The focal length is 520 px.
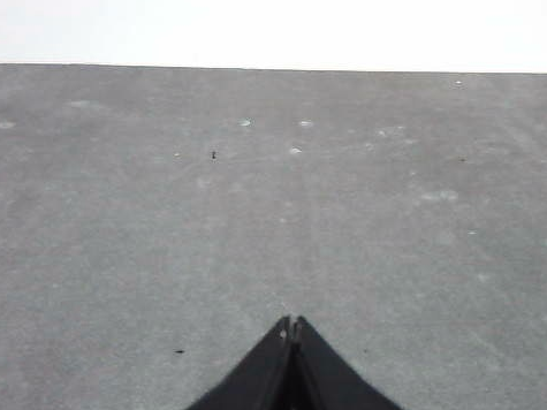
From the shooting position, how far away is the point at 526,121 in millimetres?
580

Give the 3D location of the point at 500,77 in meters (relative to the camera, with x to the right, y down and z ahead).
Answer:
(0.310, -0.174, 0.716)

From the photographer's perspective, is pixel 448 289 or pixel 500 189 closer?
pixel 448 289

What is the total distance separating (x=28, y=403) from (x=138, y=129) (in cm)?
33.1

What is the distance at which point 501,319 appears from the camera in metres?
0.304

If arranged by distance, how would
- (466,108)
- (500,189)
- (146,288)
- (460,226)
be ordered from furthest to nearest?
(466,108) > (500,189) > (460,226) > (146,288)

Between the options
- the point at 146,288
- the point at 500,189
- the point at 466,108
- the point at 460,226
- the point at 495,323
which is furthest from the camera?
the point at 466,108

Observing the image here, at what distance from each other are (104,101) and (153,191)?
221mm

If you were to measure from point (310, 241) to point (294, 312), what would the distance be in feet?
0.249

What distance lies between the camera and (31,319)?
0.974ft

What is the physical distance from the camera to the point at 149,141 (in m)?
0.511

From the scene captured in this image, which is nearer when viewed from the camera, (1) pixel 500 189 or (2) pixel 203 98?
(1) pixel 500 189

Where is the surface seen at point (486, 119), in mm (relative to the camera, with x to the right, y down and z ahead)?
(238, -96, 584)

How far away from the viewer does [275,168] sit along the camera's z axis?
46.7 centimetres

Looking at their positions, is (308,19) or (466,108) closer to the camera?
(466,108)

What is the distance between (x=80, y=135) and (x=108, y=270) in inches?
8.87

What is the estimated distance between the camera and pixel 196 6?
679 mm

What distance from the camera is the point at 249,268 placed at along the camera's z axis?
0.340 metres

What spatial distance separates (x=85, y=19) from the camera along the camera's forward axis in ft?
2.245

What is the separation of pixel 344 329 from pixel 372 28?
0.515 m

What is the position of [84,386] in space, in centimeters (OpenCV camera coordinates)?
(-9.2, 8.9, 25.7)

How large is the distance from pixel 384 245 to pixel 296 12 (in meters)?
0.425

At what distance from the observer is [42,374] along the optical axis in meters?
0.263
